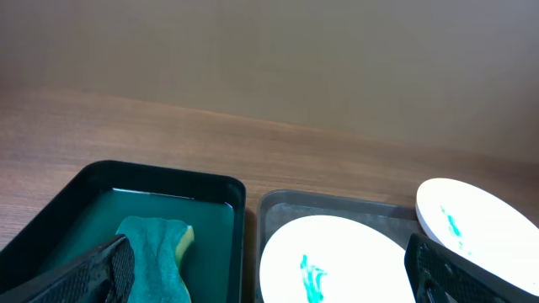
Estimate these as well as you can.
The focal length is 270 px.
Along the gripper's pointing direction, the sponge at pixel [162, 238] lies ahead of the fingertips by 0.120 meters.
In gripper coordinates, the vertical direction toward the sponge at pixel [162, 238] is down.
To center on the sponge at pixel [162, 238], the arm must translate left.
